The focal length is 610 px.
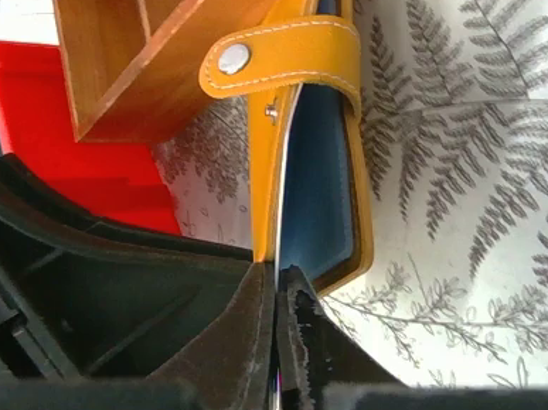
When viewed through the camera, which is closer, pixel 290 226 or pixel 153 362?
pixel 290 226

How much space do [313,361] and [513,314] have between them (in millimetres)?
107

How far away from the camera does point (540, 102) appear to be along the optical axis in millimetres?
163

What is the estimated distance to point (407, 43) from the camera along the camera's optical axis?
197 mm

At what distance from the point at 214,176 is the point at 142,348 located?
0.335ft

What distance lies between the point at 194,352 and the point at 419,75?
0.441 feet

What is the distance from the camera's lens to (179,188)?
1.052 ft

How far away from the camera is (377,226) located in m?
0.212

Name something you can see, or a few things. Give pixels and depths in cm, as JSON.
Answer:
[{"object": "strap", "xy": [285, 61], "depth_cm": 15.8}, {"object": "holder", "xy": [316, 187], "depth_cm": 15.3}]

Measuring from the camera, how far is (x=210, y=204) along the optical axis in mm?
296

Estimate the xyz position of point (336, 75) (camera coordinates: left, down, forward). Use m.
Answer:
(-0.016, -0.033, 0.156)

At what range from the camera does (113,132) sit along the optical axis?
30.4 centimetres

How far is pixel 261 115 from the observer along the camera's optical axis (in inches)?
6.38

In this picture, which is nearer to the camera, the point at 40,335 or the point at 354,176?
the point at 354,176

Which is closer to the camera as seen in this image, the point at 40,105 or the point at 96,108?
the point at 96,108

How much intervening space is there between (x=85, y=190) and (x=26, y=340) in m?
0.115

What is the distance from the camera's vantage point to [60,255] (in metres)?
0.201

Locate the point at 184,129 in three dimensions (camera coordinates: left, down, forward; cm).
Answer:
(4.5, -3.8, 31.2)
